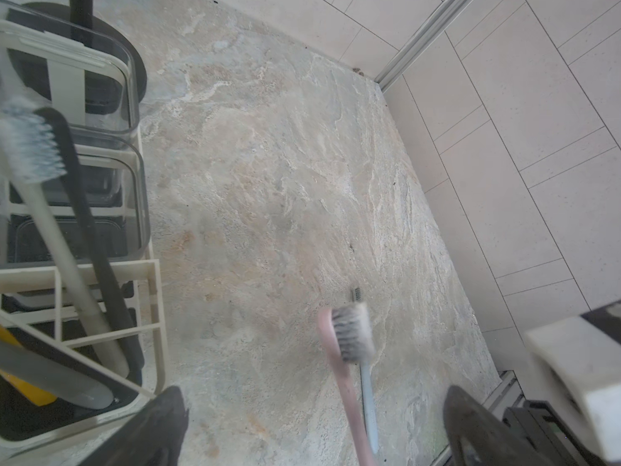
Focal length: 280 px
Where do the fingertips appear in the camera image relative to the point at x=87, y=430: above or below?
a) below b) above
b) above
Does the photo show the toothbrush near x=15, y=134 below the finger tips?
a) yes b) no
b) no
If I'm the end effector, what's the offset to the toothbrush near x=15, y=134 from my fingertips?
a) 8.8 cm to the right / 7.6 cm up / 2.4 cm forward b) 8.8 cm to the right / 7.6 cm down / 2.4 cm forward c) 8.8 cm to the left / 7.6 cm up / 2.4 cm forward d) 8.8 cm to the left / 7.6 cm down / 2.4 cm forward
c) 8.8 cm to the left / 7.6 cm up / 2.4 cm forward
